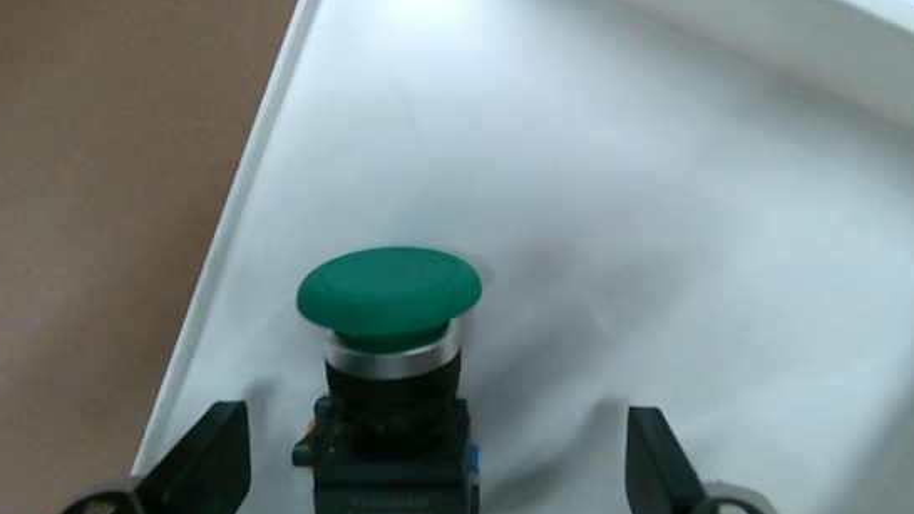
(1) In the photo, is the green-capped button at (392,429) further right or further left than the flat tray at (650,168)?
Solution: left
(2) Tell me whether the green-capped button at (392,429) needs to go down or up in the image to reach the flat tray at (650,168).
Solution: up
